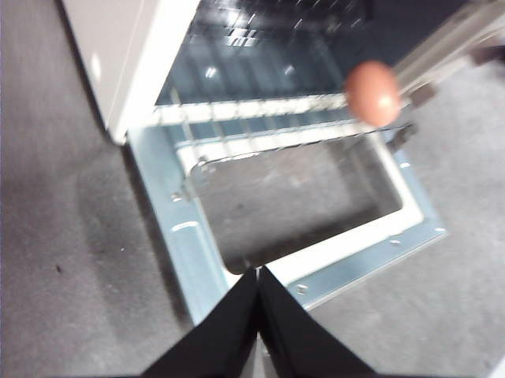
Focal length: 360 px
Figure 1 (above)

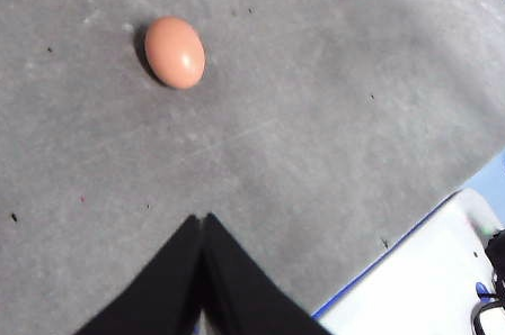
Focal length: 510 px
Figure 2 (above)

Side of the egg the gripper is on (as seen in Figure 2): right
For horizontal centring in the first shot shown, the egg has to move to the left.
